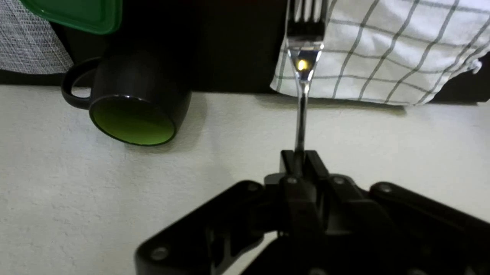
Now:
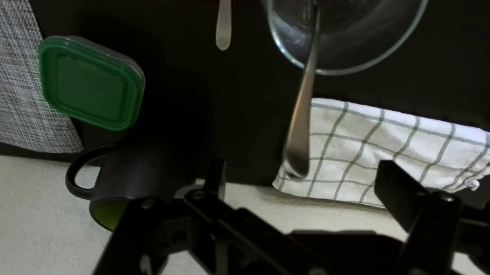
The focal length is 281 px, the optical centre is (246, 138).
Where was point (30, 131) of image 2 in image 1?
[17, 51]
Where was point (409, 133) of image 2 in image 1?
[410, 7]
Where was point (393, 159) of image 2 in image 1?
[393, 42]
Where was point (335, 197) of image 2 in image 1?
[334, 95]
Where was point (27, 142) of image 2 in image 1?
[18, 64]
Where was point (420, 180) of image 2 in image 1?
[420, 64]
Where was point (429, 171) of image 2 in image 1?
[429, 52]
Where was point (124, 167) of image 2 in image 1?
[116, 69]
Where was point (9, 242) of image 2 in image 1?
[23, 159]
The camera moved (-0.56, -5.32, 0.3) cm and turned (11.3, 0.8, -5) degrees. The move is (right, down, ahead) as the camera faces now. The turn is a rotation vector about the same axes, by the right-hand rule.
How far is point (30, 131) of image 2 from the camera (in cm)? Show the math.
Same point in image 1: (17, 51)
Lens distortion: small
Corrected for the turn = (17, 51) rotated by (-11.3, -0.8, 5) degrees = (27, 89)
Disparity in y = 89 - 131 = -42 px
Pixels from centre = 89 - 138 = -49 px
Depth = (focal length · move down - pixels from centre · move ahead) / disparity = (281 · (-5.32) - (-49) · 0.3) / (-42) = (-1494.92 - (-14.7)) / (-42) = -1480.22 / (-42) = 35.2 cm
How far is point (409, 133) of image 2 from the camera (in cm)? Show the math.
Same point in image 1: (410, 7)
Lens distortion: small
Corrected for the turn = (410, 7) rotated by (-11.3, -0.8, 5) degrees = (402, 83)
Disparity in y = 83 - 133 = -50 px
Pixels from centre = 83 - 138 = -55 px
Depth = (focal length · move down - pixels from centre · move ahead) / disparity = (281 · (-5.32) - (-55) · 0.3) / (-50) = (-1494.92 - (-16.5)) / (-50) = -1478.42 / (-50) = 29.6 cm
